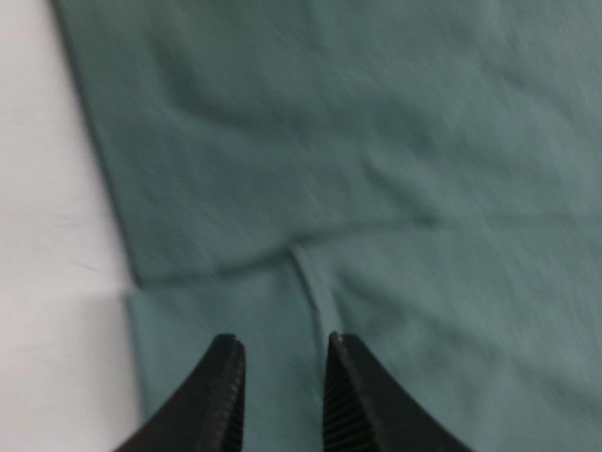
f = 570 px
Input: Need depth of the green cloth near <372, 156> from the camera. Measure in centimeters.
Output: 18.3 cm.
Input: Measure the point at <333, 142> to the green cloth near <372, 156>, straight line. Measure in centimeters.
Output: 1.3 cm.
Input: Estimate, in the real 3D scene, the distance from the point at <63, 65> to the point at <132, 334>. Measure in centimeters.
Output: 9.1 cm.
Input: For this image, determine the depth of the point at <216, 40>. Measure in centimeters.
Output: 18.6 cm.
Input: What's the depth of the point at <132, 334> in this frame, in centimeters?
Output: 18.1 cm.
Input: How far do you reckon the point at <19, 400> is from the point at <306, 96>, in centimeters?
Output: 13.2 cm.
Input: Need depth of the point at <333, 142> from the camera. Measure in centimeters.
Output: 18.2 cm.
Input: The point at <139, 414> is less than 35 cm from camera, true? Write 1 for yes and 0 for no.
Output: 1
